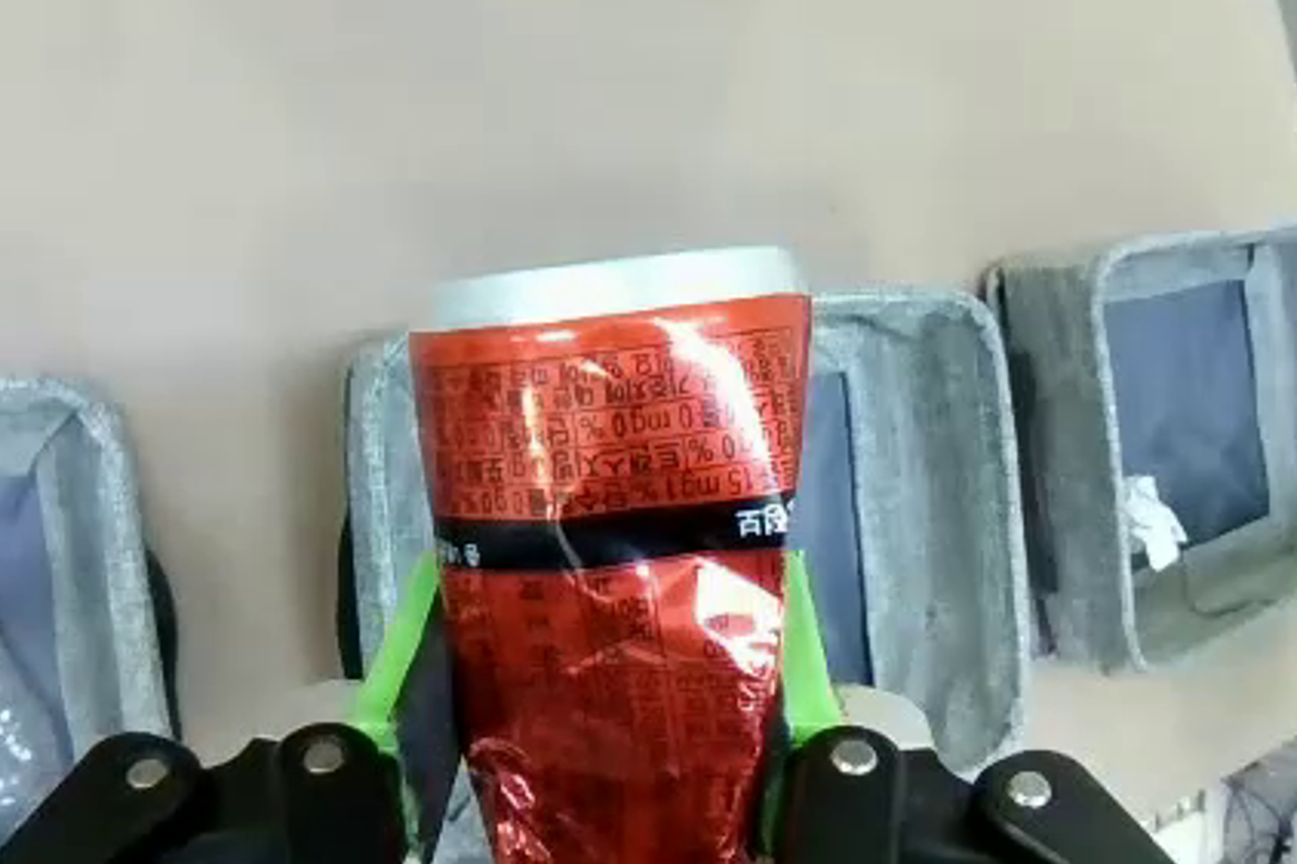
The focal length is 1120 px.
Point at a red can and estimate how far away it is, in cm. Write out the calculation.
Position in the image: (616, 641)
Edges: (456, 675), (783, 634)
Size in pixels = sqrt((783 - 456)^2 + (675 - 634)^2) = 330 px
Actual size: about 3.8 cm
Depth = focal length * actual size / size in pixels = 1120 * 3.8 / 330 = 12.9 cm
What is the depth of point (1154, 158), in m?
0.64
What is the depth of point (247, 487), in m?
0.45
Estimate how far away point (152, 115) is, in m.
0.45
